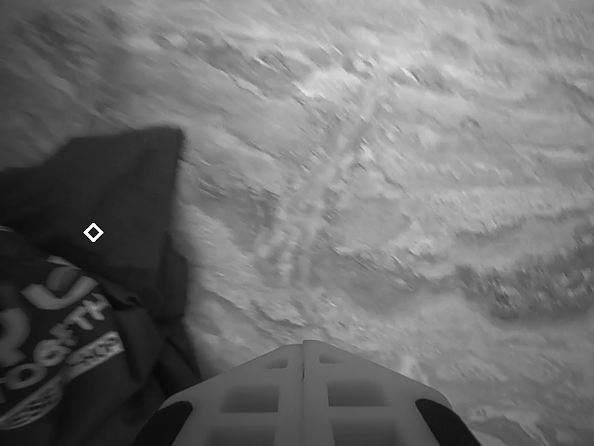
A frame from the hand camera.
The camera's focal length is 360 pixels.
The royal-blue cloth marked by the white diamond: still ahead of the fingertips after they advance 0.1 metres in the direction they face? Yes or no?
Yes
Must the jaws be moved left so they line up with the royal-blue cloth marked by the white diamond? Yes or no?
Yes
